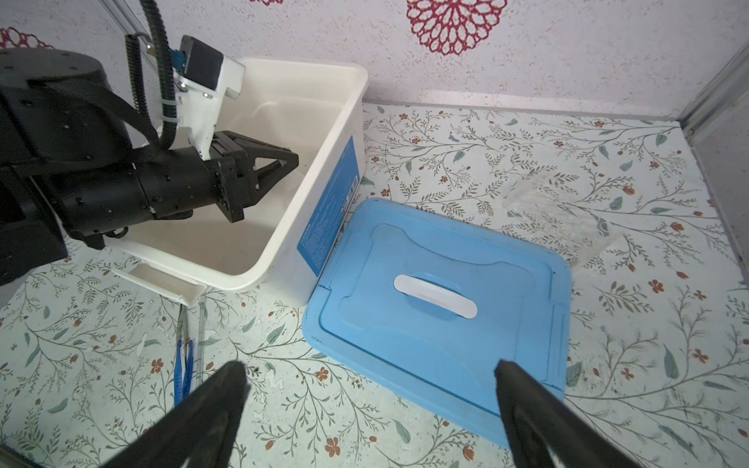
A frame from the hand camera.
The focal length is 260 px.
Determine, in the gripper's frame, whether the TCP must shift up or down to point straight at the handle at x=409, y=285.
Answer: Down.
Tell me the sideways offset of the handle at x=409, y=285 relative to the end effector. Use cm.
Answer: 5.8 centimeters right.
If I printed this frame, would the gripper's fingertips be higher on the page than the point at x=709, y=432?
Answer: Yes.
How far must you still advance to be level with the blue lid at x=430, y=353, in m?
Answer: Around 0.166 meters.
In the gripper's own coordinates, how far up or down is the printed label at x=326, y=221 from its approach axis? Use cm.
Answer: 7.3 centimeters down.
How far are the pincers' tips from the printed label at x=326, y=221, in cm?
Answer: Around 29.0 centimeters.
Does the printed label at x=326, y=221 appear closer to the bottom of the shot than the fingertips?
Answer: No.
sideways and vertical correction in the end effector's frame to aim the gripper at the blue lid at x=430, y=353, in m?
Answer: 0.077 meters right and 0.195 meters down.
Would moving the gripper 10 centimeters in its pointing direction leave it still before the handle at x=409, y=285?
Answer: Yes.
